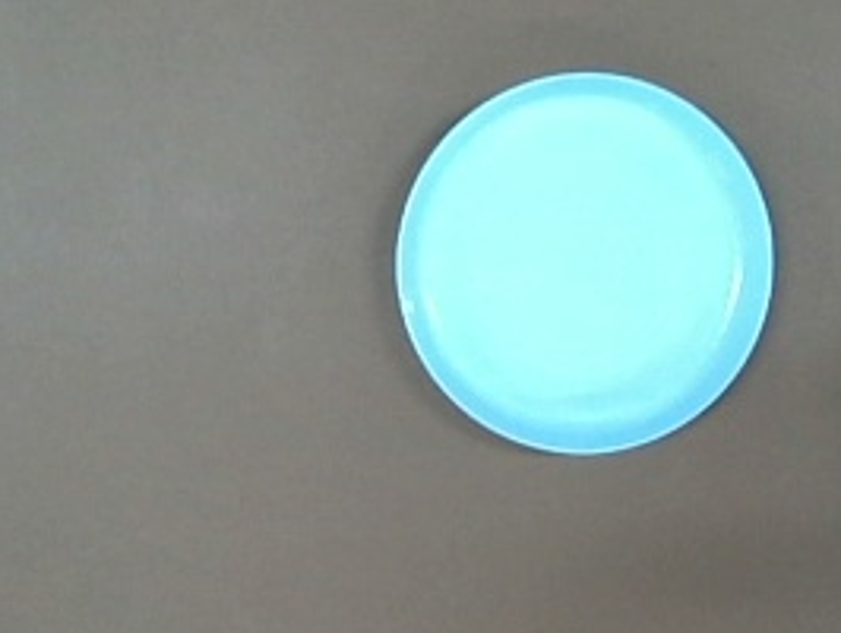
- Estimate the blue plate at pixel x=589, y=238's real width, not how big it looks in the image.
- 18.4cm wide.
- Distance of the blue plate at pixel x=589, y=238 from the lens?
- 61.5cm from the camera.
